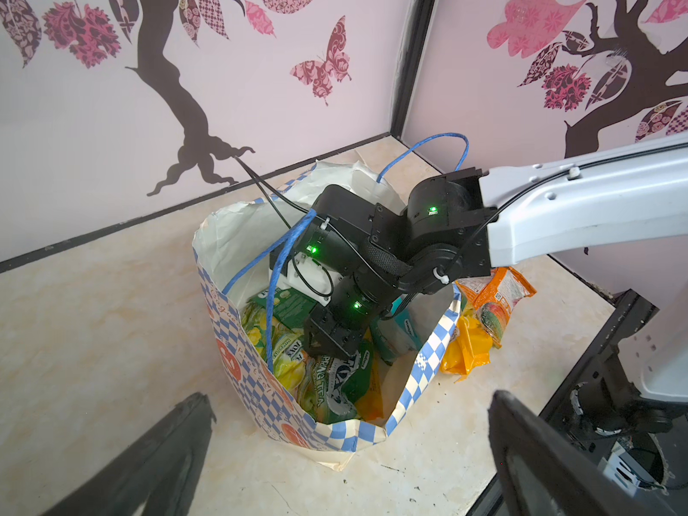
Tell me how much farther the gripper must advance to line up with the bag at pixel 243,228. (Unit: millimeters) roughly 247mm
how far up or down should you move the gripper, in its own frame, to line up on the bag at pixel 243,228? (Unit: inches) 1.8in down
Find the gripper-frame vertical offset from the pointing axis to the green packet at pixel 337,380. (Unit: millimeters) 205mm down
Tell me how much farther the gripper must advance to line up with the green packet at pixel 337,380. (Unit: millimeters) roughly 182mm
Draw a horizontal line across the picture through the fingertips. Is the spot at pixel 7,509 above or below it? below
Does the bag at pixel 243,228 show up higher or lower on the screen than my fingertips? higher
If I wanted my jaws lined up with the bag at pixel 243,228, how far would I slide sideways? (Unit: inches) 4.6in left
